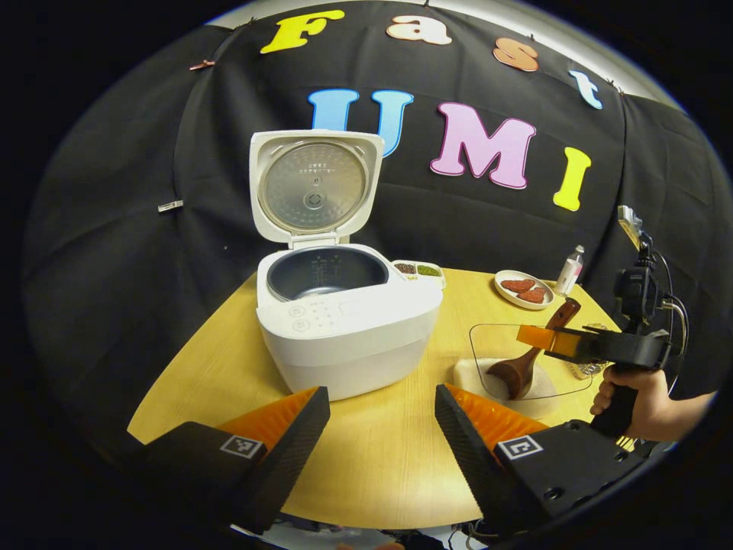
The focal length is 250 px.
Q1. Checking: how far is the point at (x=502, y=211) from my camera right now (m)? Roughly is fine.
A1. 0.70 m.

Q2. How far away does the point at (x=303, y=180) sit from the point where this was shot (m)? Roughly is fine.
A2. 0.41 m.

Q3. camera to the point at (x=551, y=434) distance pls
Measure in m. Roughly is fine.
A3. 0.06 m.

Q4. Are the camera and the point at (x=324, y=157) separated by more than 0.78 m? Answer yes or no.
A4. No.

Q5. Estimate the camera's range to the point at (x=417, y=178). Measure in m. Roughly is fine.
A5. 0.69 m.

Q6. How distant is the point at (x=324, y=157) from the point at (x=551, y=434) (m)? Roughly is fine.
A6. 0.48 m.

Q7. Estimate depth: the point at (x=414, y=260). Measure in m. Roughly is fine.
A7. 0.81 m.

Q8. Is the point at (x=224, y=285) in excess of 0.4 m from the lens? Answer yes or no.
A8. Yes.

